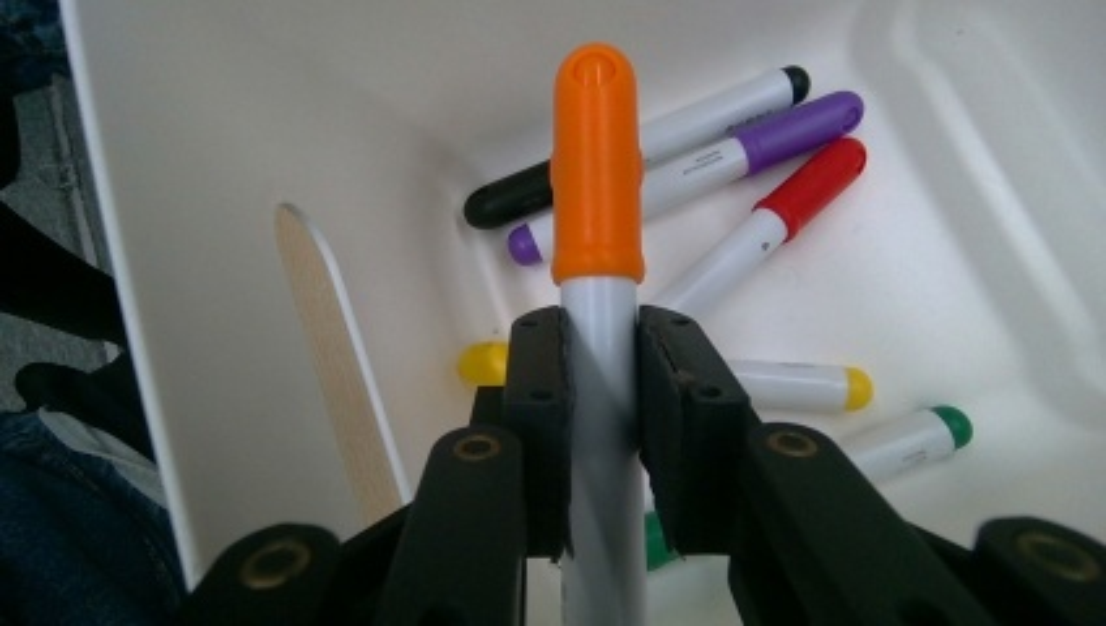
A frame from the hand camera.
Guess how far the black-capped marker at (504,199) is from the lens. No need to be exact.
20 cm
Is the orange-capped marker at (598,168)'s width under 0.7 cm?
no
